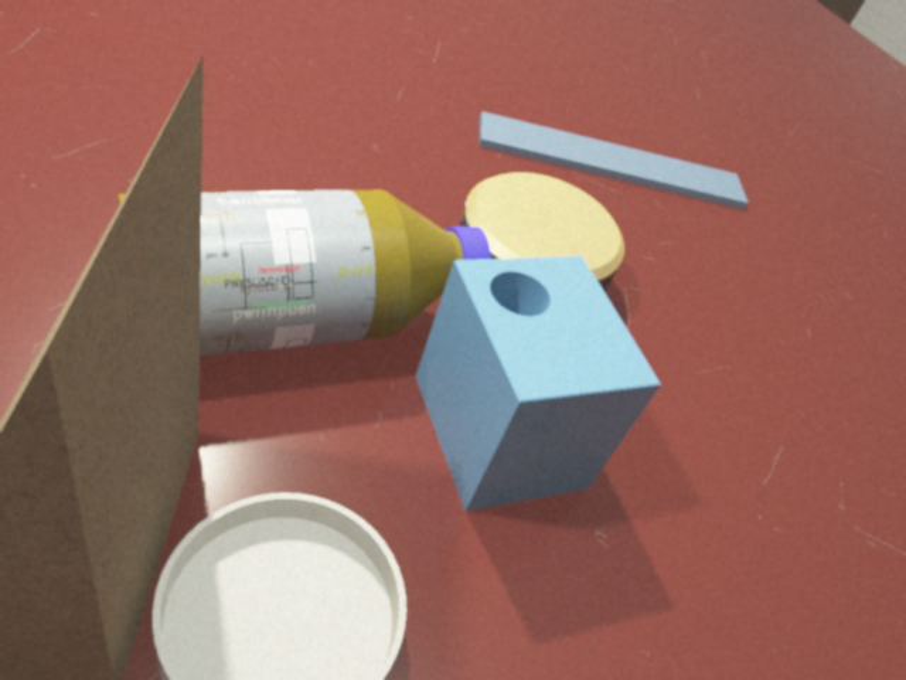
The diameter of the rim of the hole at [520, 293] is 2.4 centimeters.
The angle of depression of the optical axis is 45 degrees.
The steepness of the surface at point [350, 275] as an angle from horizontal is 53 degrees.
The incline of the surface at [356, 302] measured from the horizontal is 73 degrees.
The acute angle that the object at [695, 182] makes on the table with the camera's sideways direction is 2 degrees.
